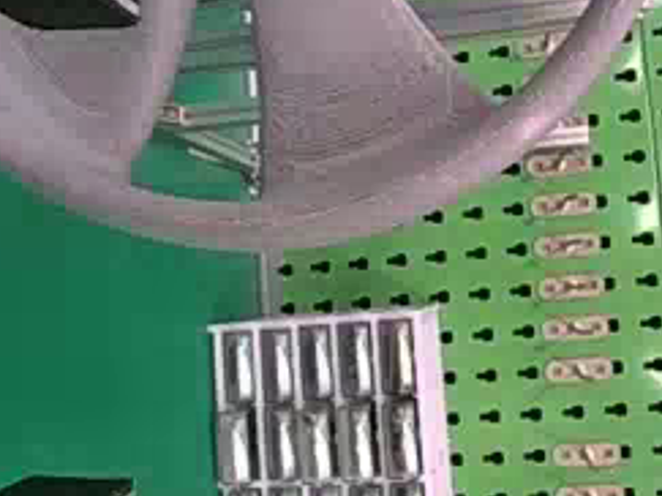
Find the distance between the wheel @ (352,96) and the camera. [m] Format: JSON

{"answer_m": 0.207}

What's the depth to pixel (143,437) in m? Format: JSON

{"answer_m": 0.524}

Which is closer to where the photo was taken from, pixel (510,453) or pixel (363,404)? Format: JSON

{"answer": "pixel (363,404)"}

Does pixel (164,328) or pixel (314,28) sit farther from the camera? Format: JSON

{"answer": "pixel (164,328)"}

